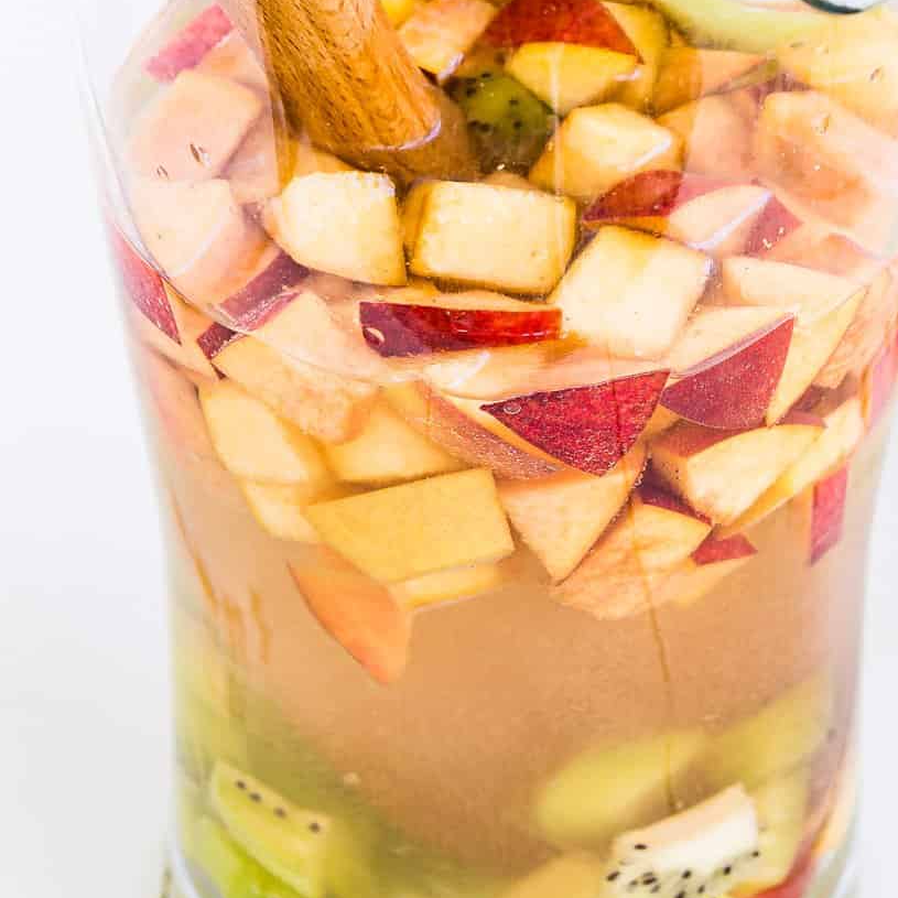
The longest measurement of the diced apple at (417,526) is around 0.9 inches.
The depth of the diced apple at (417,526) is 18.6 inches.
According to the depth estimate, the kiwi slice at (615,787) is 20.0 inches from the camera.
